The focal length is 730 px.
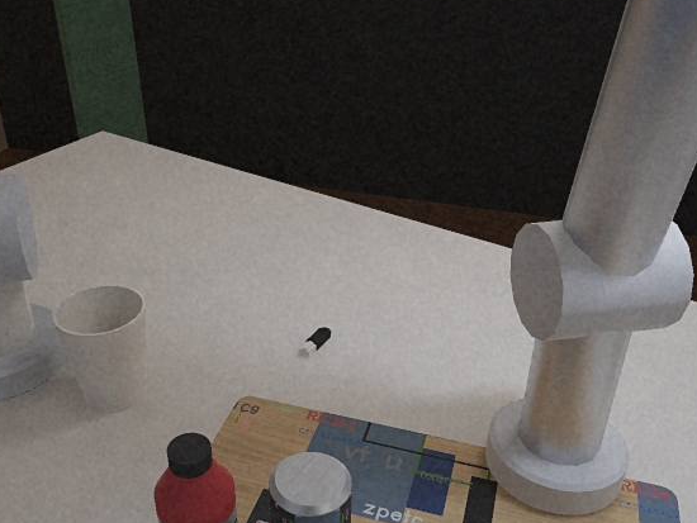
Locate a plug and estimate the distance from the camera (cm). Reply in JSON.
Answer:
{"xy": [316, 341], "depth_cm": 79.1}

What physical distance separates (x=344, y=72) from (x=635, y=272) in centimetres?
242.0

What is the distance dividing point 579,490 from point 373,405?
20.8 cm

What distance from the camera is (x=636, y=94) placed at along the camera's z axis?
44.0 centimetres

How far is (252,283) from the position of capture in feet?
2.993

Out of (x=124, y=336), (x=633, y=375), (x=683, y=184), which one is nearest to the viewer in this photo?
(x=683, y=184)

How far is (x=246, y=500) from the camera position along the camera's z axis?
2.003 ft

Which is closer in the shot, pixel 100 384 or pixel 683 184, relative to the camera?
pixel 683 184

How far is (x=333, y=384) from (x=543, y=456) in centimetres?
22.3

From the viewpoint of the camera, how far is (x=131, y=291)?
70.4 centimetres

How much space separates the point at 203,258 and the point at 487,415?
0.437 metres

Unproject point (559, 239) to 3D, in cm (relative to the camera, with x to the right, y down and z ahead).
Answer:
(14.5, -1.5, 51.8)

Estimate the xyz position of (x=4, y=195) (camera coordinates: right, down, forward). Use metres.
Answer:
(-0.317, -0.061, 0.654)

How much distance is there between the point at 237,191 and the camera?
3.750ft

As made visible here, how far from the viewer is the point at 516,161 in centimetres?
280.0

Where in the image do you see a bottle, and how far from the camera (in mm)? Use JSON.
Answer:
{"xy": [198, 522], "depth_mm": 481}

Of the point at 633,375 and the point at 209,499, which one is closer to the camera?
the point at 209,499

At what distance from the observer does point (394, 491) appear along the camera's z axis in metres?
0.625

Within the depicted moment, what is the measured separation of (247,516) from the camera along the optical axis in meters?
0.597
